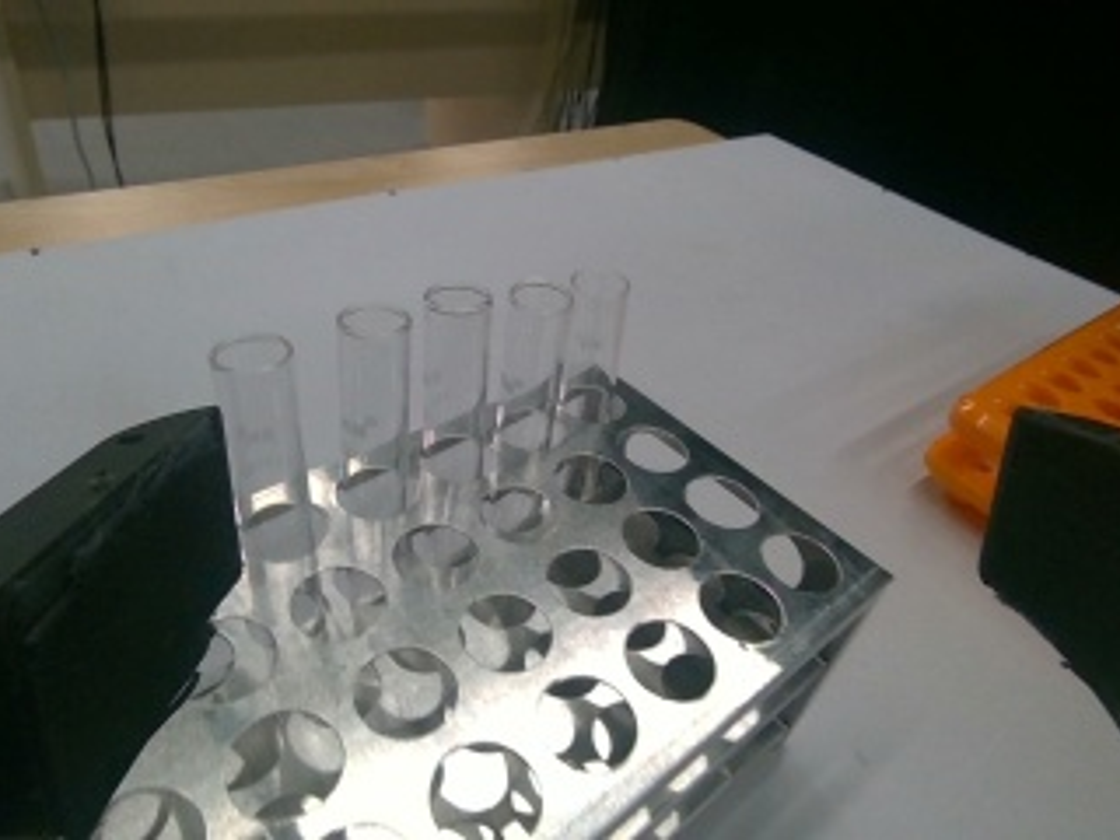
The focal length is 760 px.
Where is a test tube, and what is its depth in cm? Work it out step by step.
Pixel: (372, 323)
Endpoints: (374, 306), (374, 516)
Apparent span = 516 - 306 = 210 px
True span: about 4.7 cm
Depth = focal length * true span / apparent span = 760 * 4.7 / 210 = 17.0 cm
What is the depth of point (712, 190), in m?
0.568
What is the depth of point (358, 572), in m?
0.156
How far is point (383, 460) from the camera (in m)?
0.167
